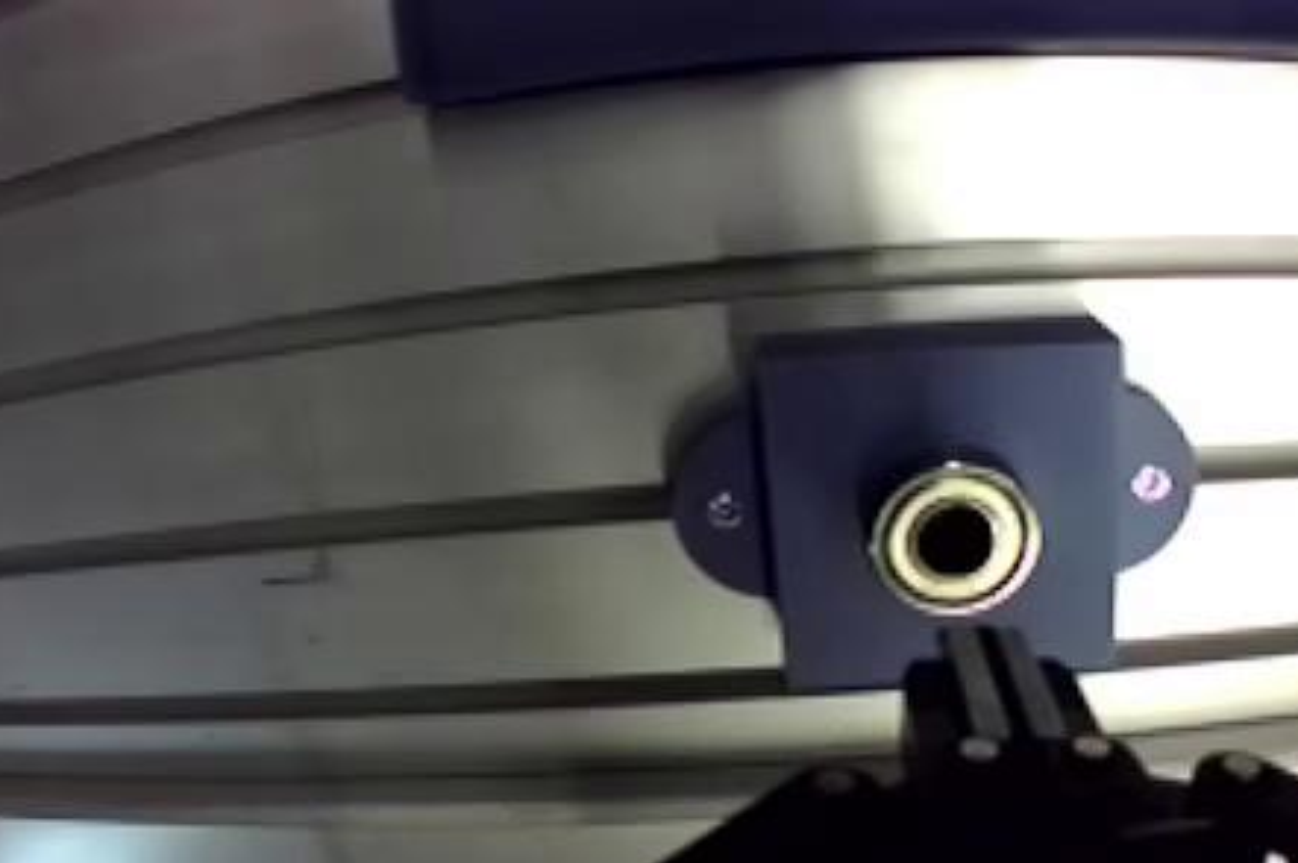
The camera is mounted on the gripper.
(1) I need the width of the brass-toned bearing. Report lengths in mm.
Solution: 33 mm
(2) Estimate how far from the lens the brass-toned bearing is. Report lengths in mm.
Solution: 223 mm
